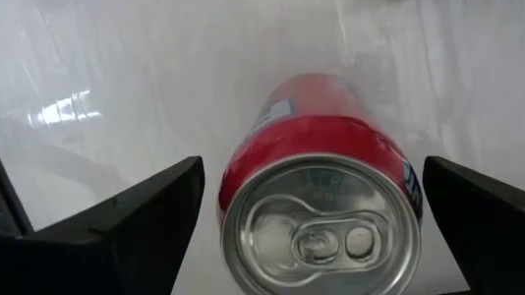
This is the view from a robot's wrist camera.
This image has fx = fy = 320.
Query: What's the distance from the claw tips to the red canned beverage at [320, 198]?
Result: The gap is 23 millimeters.
